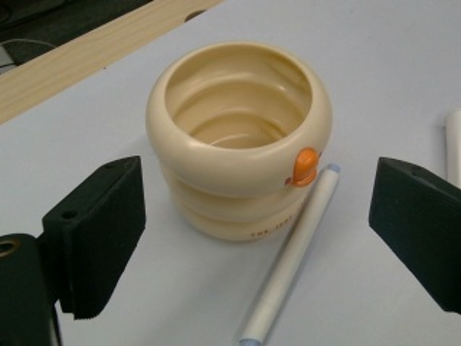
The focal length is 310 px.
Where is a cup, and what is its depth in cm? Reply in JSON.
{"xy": [241, 136], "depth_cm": 22.6}
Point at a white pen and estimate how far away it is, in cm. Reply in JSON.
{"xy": [288, 260], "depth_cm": 21.1}
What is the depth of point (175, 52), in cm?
32.9
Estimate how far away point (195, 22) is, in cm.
35.6
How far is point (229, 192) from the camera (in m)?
0.155
